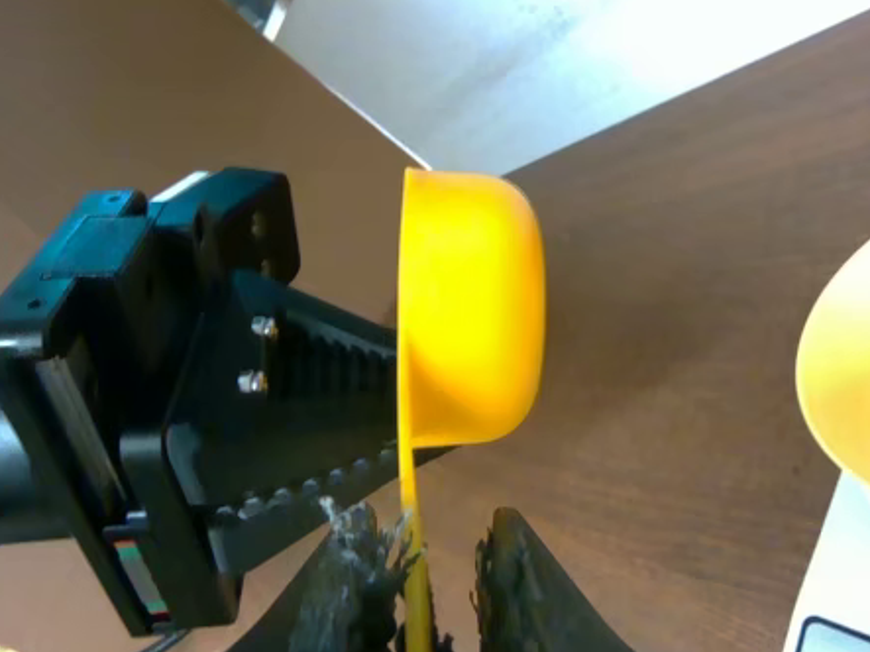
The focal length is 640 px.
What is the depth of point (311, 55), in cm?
90.9
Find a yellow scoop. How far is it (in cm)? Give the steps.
Position in the image: (472, 252)
Endpoints: (397, 360), (541, 360)
Size in pixels = 541 − 397 = 144 px
True size ≈ 2.9 cm
Depth = focal length × true size / size in pixels = 640 × 2.9 / 144 = 12.9 cm
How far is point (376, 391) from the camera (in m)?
0.155
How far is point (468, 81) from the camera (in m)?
0.772
